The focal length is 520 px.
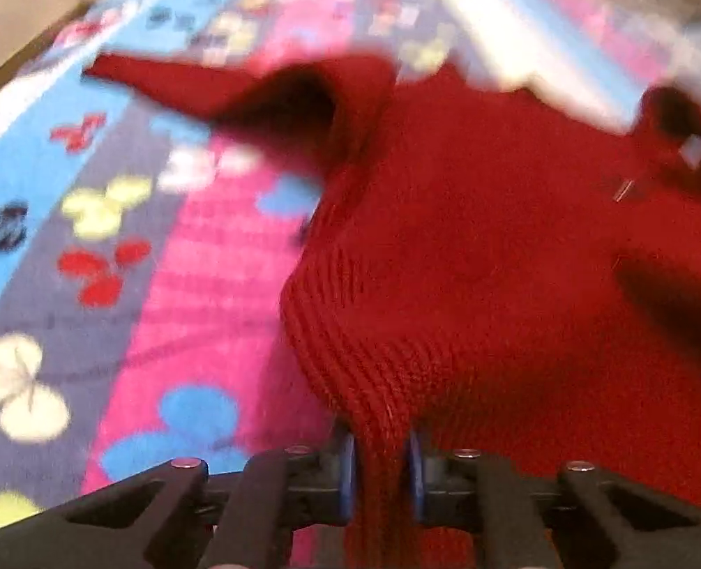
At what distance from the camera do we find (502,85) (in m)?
0.665

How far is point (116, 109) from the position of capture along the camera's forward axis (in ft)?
1.449

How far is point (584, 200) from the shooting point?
41.6 centimetres

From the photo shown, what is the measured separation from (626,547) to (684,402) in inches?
10.61

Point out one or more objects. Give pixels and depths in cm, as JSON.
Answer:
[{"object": "red sweater", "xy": [511, 226], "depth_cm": 36.0}, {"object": "flowered blanket", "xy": [72, 282], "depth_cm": 28.7}]

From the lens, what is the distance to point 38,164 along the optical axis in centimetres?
36.5

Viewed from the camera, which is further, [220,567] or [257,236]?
[257,236]

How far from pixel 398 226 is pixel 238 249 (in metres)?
0.104

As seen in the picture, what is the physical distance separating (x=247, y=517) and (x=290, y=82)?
1.230 ft

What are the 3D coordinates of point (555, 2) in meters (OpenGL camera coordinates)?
(0.628, 0.897, -1.368)

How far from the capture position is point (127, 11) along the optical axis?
2.206 ft

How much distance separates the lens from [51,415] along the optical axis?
8.83 inches

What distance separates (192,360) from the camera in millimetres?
266

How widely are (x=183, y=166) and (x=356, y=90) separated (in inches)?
5.78

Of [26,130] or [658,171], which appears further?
[658,171]

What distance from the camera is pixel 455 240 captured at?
0.334 meters

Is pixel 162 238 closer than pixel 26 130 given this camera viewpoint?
Yes

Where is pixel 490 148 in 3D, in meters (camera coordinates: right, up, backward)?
(0.123, 0.122, -0.441)
